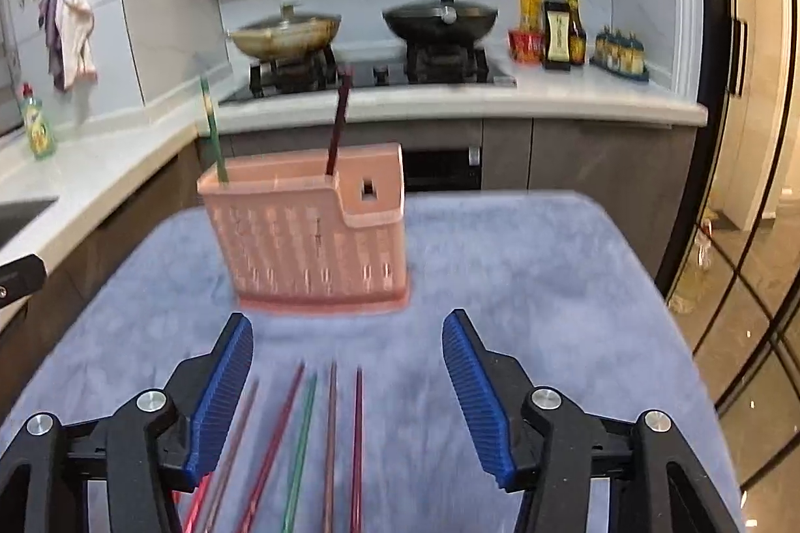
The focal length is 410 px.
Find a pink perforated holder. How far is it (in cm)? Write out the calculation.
Pixel: (306, 240)
Edge pixels: (218, 240), (403, 226)
Span in pixels = sqrt((403 - 218)^2 + (240 - 226)^2) = 186 px
Real span: about 17.7 cm
Distance from the camera = focal length * real span / span in pixels = 410 * 17.7 / 186 = 39.0 cm
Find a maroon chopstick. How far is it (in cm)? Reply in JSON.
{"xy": [285, 411], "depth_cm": 30.5}
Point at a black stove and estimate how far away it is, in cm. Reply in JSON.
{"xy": [426, 64], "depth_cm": 105.6}
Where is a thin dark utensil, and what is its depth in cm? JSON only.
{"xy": [216, 500], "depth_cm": 23.6}
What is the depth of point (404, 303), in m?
0.398
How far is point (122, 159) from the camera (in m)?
0.745
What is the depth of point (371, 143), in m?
0.914
